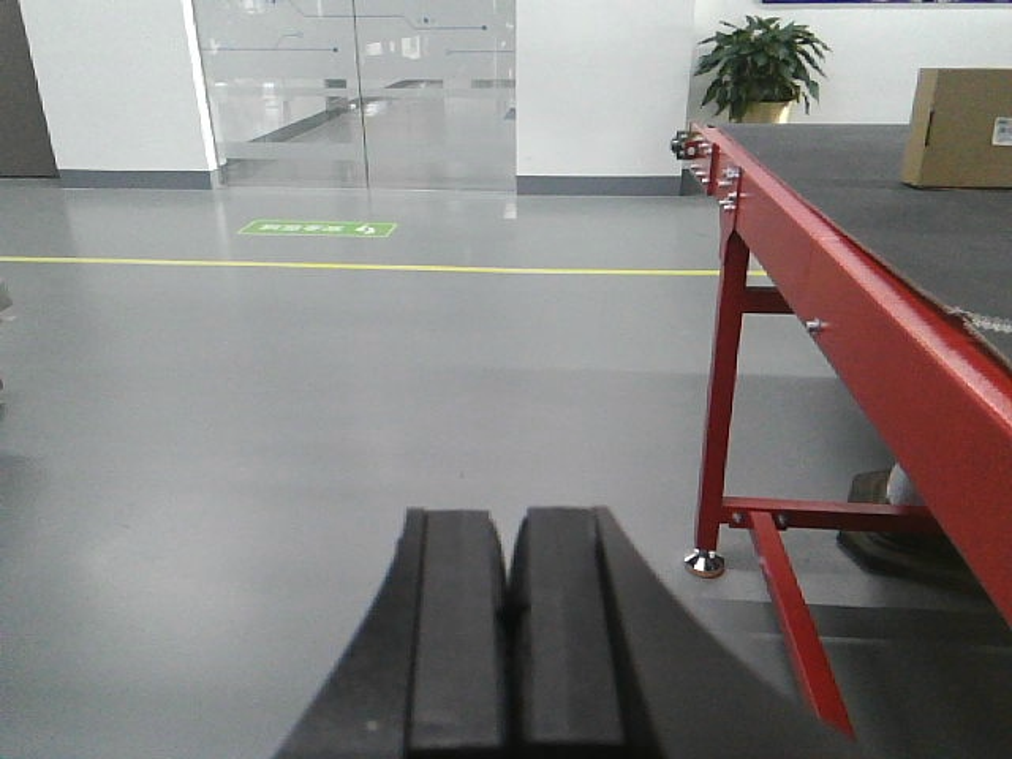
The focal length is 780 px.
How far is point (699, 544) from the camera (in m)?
1.510
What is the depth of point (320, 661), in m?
1.322
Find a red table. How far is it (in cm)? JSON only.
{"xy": [854, 299], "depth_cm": 75.2}
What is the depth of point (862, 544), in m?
1.600
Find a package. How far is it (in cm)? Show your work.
Position in the image: (955, 128)
Endpoints: (956, 68), (956, 187)
Size in the image = 187 - 68 = 119 px
Physical size ≈ 15.6 cm
Distance = focal length × physical size / size in the image = 780 × 15.6 / 119 = 102.3 cm
